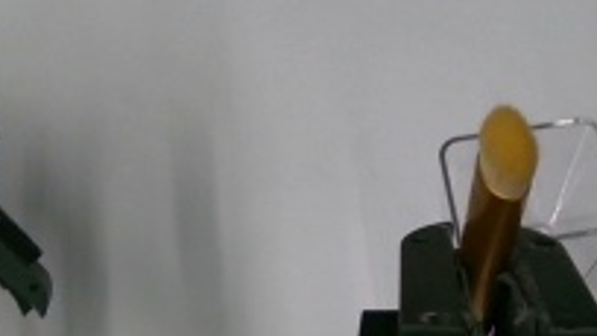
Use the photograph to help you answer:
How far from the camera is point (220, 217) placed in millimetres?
352

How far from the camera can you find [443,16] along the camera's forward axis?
15.24 inches

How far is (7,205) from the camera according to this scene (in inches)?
14.93

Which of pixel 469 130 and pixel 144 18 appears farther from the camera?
pixel 144 18

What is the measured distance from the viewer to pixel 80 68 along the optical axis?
413 mm

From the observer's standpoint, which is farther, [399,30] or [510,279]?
[399,30]

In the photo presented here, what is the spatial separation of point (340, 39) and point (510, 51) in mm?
101

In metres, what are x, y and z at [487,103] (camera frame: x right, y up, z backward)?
(0.108, 0.037, -0.355)

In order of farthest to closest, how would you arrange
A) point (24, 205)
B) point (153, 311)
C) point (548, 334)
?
point (24, 205), point (153, 311), point (548, 334)

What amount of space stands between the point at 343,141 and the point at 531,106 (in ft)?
0.354

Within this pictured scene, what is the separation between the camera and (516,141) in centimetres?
7.5

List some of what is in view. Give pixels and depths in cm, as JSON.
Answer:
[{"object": "thin brush", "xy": [496, 208], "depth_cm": 8.0}]

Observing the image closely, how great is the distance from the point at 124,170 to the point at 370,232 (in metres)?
0.143

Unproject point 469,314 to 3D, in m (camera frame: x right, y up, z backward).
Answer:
(0.022, -0.019, -0.079)

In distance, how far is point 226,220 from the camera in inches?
13.82

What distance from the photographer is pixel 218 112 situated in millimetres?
383

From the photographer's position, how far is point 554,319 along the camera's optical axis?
0.072 metres

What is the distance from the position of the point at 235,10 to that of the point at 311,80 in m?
0.072
